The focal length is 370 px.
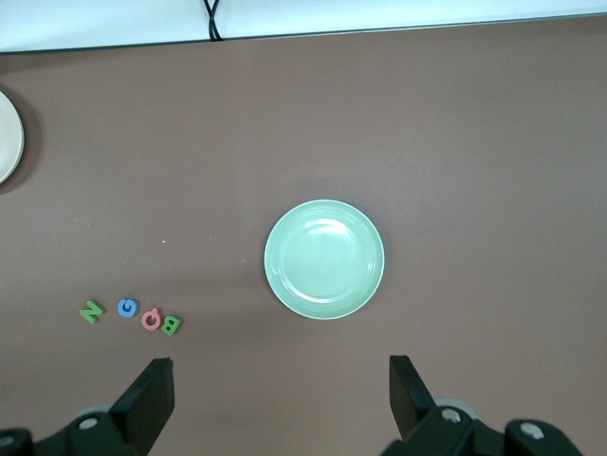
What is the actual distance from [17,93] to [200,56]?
326 mm

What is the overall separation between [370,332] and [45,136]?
658 mm

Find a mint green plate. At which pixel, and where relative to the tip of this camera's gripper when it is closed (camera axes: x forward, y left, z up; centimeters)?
(324, 258), offset (46.0, -4.3, 1.0)

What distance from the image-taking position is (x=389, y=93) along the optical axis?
0.625 m

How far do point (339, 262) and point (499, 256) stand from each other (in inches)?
10.83

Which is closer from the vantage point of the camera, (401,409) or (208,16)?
(401,409)

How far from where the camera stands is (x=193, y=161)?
0.629m

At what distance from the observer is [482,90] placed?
62.3cm

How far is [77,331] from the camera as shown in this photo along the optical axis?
634mm

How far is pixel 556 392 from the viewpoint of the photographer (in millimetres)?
625

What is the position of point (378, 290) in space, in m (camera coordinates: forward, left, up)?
(0.627, -0.125, -0.104)

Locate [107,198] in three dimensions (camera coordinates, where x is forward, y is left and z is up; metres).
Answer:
(0.631, 0.343, 0.054)

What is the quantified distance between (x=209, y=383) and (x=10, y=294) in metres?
0.379

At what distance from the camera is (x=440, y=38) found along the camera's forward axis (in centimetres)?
62.4

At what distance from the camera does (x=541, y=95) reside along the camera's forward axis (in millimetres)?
622

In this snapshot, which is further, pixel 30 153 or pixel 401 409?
pixel 30 153

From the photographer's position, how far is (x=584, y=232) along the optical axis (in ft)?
2.041
